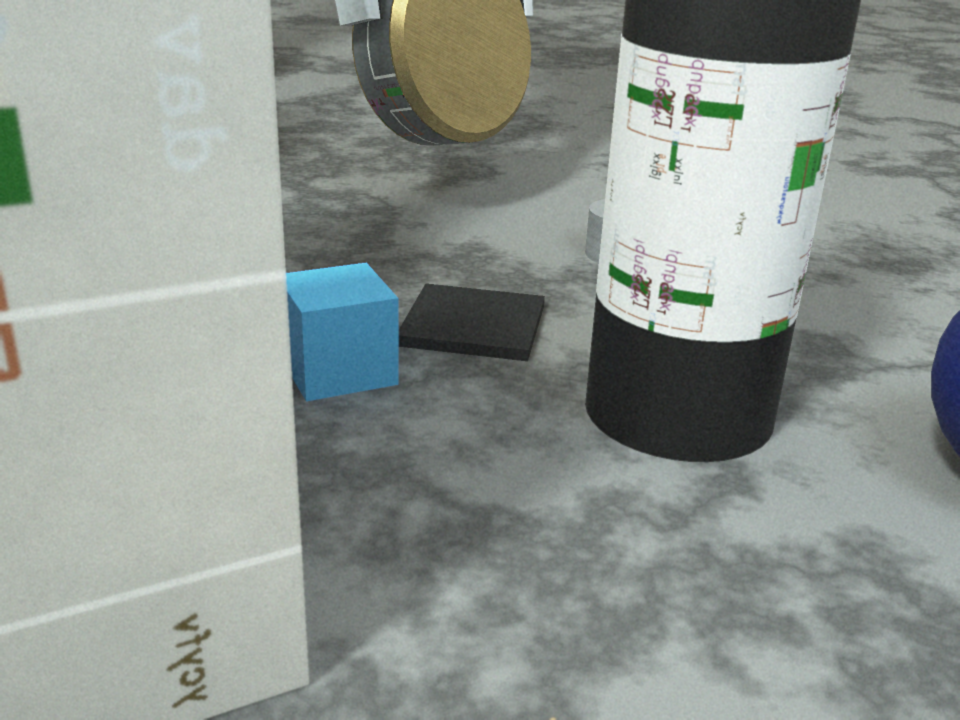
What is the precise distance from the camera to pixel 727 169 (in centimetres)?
25.4

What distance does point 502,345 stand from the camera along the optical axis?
348mm

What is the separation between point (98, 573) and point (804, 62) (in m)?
0.195

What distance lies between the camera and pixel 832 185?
54.4 cm

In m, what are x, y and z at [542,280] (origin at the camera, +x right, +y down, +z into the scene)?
(0.026, -0.033, 0.412)

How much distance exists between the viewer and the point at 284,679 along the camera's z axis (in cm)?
20.8

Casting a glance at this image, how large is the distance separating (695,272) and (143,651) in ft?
0.541

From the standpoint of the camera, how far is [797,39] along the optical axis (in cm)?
24.0

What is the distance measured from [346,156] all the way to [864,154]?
12.21 inches

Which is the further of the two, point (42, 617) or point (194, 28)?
point (42, 617)

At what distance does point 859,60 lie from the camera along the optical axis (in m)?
0.874

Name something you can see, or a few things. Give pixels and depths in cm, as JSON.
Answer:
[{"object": "tile", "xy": [472, 322], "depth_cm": 36.3}]

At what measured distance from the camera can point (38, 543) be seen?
0.552 ft

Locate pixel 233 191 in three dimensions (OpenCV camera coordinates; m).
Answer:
(-0.039, -0.027, 0.158)

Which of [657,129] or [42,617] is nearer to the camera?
[42,617]

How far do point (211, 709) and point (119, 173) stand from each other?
0.112 meters

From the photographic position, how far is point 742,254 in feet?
0.867

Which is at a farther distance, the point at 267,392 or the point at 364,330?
the point at 364,330
